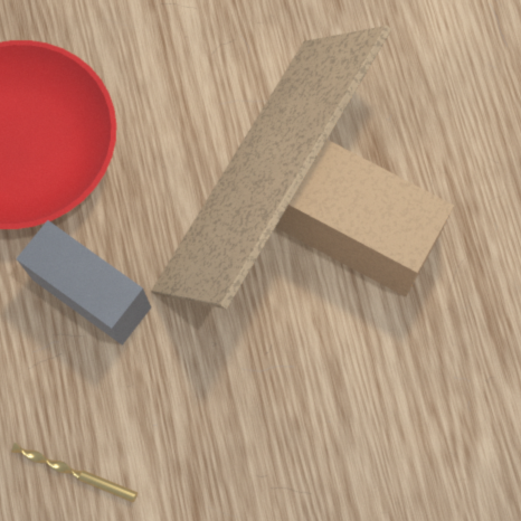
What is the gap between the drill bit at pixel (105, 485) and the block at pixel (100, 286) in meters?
~0.067 m.
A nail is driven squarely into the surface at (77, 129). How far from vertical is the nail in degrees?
~21°.
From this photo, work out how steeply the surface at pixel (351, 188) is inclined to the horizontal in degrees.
~0°.
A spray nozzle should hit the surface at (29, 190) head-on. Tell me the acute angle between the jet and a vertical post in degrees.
~3°.
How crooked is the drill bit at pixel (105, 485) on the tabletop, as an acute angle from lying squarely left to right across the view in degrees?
~22°.
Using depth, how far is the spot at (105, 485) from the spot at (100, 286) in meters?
~0.101 m.
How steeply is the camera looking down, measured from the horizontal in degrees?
~74°.
